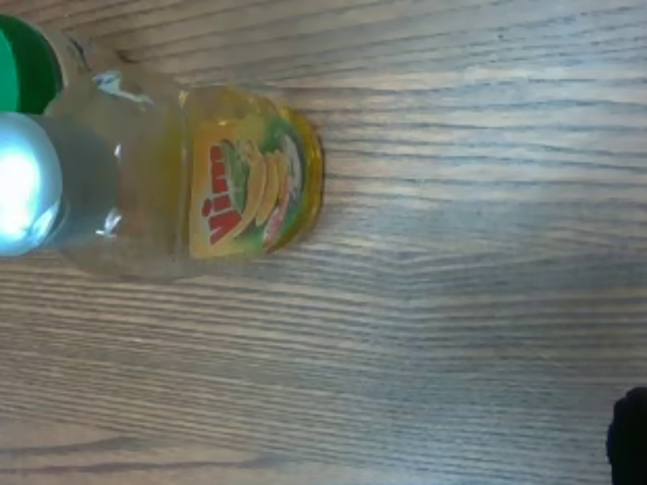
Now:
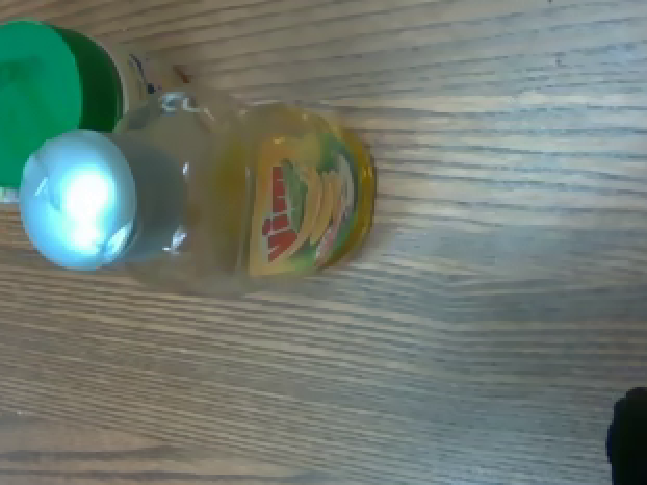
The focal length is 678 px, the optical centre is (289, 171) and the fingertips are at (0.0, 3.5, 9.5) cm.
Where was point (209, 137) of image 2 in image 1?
[142, 117]
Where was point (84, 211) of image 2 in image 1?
[8, 195]
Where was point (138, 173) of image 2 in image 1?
[64, 154]
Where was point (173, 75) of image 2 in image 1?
[116, 60]
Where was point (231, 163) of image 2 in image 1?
[167, 143]
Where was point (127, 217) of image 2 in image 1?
[53, 199]
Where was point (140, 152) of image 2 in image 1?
[68, 134]
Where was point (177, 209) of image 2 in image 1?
[110, 191]
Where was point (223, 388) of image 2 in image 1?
[178, 375]
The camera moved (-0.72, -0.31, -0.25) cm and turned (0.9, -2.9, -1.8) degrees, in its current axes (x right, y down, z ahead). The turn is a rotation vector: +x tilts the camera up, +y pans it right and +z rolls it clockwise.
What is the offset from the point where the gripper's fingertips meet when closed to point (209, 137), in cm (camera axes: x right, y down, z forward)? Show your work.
Match in image 1: (142, 117)
Lens distortion: small
Corrected for the turn = (142, 117) rotated by (-0.9, 2.9, 1.8) degrees = (179, 124)
Shift in x = 179 - 209 = -30 px
Pixels from centre = 179 - 289 = -110 px
Depth = (focal length * move right - pixels from centre * move ahead) / shift = (678 * (-0.72) - (-110) * (-0.25)) / (-30) = (-488.16 - 27.5) / (-30) = -515.66 / (-30) = 17.2 cm
Right of the camera = (x - centre x) * depth / focal length = (209 - 289) * 17.2 / 678 = -2.0 cm
Down from the camera = (y - centre y) * depth / focal length = (137 - 171) * 17.2 / 678 = -0.9 cm
From the fingertips = (right, down, depth) - fingertips = (-2.0, -0.9, 17.2) - (0.0, 3.5, 9.5) = (-2.0, -4.4, 7.7) cm
If I closed now, would that point be between the fingertips? no
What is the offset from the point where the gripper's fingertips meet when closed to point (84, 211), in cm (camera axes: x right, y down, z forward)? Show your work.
Match in image 1: (8, 195)
Lens distortion: small
Corrected for the turn = (8, 195) rotated by (-0.9, 2.9, 1.8) degrees = (47, 197)
Shift in x = 47 - 84 = -37 px
Pixels from centre = 47 - 289 = -242 px
Depth = (focal length * move right - pixels from centre * move ahead) / shift = (678 * (-0.72) - (-242) * (-0.25)) / (-37) = (-488.16 - 60.5) / (-37) = -548.66 / (-37) = 14.8 cm
Right of the camera = (x - centre x) * depth / focal length = (84 - 289) * 14.8 / 678 = -4.5 cm
Down from the camera = (y - centre y) * depth / focal length = (211 - 171) * 14.8 / 678 = 0.9 cm
From the fingertips = (right, down, depth) - fingertips = (-4.5, 0.9, 14.8) - (0.0, 3.5, 9.5) = (-4.5, -2.6, 5.3) cm
If I closed now, would that point be between the fingertips? no
